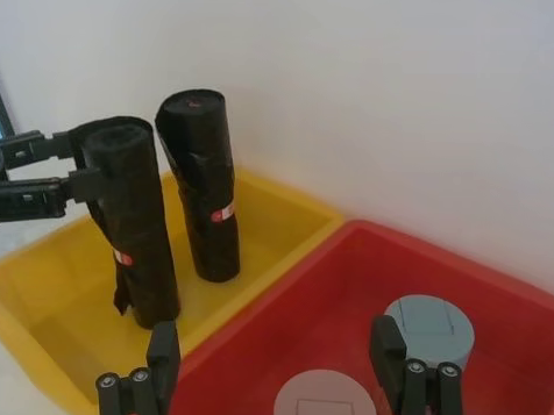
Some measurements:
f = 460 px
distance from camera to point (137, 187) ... 11.2 in.
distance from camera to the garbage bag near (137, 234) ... 11.9 in.
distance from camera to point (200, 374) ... 10.2 in.
